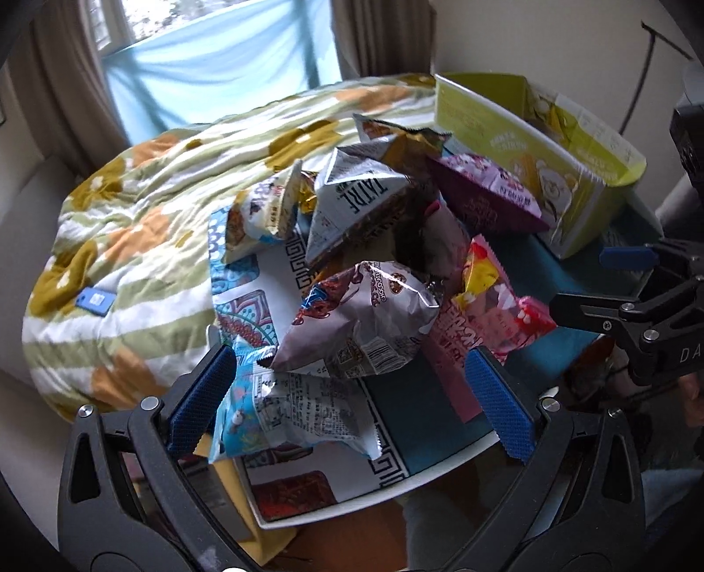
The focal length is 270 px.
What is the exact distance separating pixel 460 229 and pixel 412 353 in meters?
0.133

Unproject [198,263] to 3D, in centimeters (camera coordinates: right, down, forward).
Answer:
(-36.7, -1.5, 57.9)

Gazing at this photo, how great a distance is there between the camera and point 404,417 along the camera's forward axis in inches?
8.17

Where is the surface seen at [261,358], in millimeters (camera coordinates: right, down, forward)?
(-64, 63, 179)

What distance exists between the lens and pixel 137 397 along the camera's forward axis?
45.9cm

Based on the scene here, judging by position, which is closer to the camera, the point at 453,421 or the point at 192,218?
the point at 453,421

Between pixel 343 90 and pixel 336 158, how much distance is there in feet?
3.331

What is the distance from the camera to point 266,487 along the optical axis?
6.52 inches

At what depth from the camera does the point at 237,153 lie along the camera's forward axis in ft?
2.647

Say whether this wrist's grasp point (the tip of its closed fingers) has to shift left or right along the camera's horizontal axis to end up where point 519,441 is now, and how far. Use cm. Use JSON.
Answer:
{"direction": "right", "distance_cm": 5.5}

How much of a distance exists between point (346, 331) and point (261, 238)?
16.8 centimetres

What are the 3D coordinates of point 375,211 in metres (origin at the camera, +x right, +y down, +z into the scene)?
(0.018, -0.042, 0.194)

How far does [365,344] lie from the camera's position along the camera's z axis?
174 mm

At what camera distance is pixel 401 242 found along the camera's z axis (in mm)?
261

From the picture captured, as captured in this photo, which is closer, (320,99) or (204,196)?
(204,196)

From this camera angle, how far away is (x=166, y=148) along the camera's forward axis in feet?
2.979

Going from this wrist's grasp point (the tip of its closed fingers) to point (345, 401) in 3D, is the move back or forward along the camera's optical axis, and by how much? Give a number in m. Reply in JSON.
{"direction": "forward", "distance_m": 0.051}

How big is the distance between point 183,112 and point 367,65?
3.320 ft

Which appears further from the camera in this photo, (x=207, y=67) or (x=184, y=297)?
(x=207, y=67)

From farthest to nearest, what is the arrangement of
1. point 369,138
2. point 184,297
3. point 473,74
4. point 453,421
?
1. point 184,297
2. point 473,74
3. point 369,138
4. point 453,421

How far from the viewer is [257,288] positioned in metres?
0.302

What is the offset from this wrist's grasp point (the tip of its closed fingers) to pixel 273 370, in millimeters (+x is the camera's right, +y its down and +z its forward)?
(-52, 33, 37)

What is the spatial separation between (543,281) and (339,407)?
26.6 centimetres

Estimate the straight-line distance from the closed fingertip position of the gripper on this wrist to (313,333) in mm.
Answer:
45

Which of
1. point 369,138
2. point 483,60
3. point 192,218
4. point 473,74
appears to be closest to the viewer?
point 369,138

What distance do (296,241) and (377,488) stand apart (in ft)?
0.942

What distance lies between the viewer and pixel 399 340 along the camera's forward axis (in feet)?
0.524
